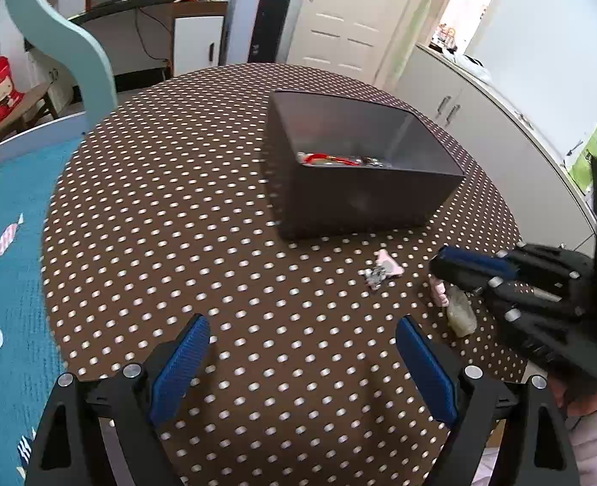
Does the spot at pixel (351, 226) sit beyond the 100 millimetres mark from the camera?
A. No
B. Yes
B

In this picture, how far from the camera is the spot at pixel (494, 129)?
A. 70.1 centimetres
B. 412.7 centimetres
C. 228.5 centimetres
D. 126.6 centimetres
A

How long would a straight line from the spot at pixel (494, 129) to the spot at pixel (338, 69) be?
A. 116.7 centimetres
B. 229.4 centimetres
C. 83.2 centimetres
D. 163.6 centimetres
D

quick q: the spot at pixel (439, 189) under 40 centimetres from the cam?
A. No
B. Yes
B

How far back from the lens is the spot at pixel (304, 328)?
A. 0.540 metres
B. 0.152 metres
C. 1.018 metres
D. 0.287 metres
B

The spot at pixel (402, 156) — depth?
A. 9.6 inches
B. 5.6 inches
A

